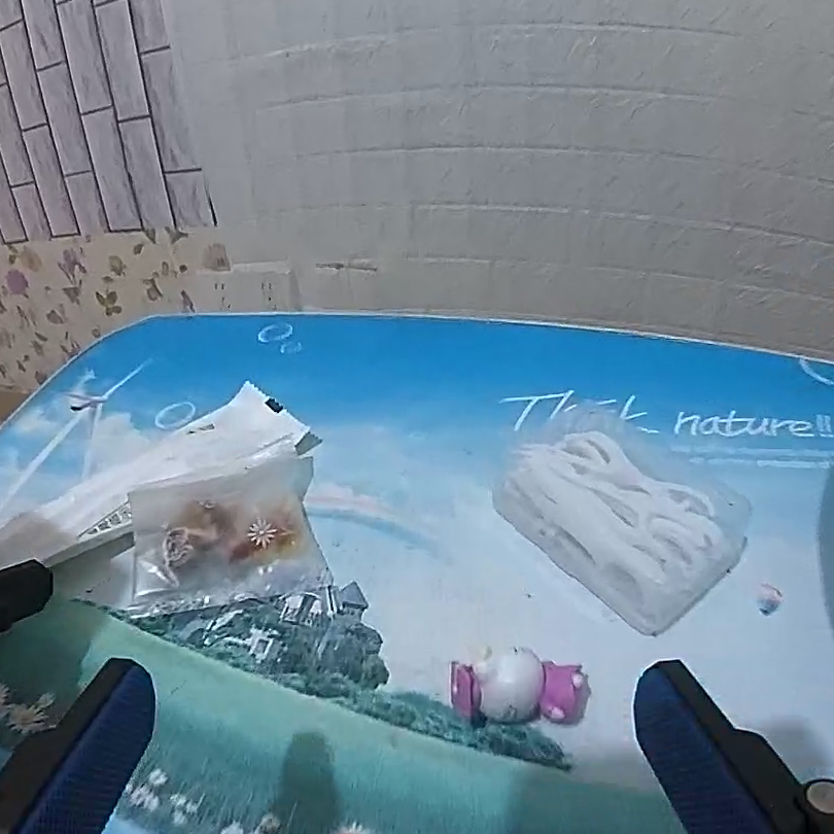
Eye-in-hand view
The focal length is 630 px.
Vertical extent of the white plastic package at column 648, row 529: 21 mm
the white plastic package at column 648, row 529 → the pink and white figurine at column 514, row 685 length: 70 mm
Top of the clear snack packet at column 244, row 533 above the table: 17 mm
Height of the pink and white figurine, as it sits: 24 mm
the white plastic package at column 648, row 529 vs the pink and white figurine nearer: The pink and white figurine
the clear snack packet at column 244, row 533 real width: 64 mm
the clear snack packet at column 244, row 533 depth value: 217 mm
